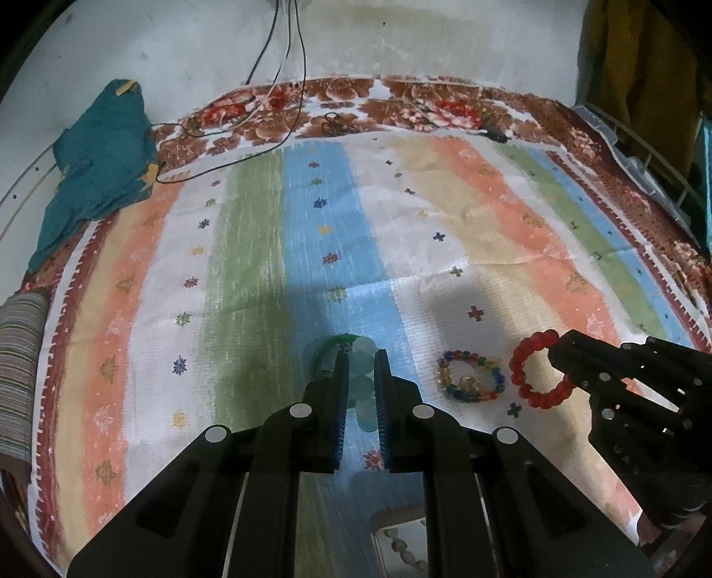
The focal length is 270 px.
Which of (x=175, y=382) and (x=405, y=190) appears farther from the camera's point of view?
(x=405, y=190)

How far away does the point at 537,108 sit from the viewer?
66.0cm

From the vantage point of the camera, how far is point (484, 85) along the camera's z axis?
697 mm

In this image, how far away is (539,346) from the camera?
0.155 meters

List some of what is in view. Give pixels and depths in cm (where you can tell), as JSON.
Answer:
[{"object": "red bead bracelet", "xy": [536, 369]}, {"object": "striped cloth", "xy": [401, 214], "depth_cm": 37.6}, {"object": "multicolour bead bracelet", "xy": [472, 378]}]

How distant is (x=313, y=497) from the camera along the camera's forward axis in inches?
7.03

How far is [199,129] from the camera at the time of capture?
56.2 centimetres

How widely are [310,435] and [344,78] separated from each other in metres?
0.886

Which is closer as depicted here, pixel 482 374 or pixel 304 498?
pixel 304 498

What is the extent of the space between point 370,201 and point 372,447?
1.070 feet

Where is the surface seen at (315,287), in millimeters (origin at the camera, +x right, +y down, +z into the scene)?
(-51, -7, 306)

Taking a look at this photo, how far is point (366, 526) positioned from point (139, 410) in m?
0.257

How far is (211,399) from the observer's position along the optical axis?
8.80 inches

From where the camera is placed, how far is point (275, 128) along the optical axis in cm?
56.0

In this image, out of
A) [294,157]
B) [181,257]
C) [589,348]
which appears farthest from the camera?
[294,157]

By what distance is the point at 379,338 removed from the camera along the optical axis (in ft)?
0.887

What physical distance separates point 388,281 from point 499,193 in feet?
0.988

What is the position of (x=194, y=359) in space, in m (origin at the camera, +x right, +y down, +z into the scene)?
(-0.176, 0.070, 0.246)
